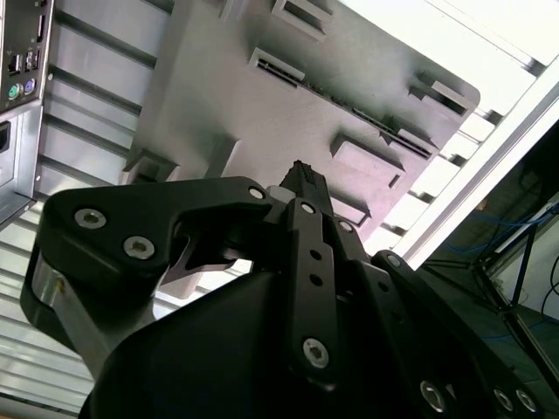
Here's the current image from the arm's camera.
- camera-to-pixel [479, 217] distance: 1251 millimetres.
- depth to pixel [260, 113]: 257 millimetres.
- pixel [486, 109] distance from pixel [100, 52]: 285 millimetres.
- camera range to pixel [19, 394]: 488 millimetres.
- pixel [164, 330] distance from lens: 64 millimetres.
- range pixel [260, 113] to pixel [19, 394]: 542 millimetres.
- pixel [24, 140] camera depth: 271 millimetres.
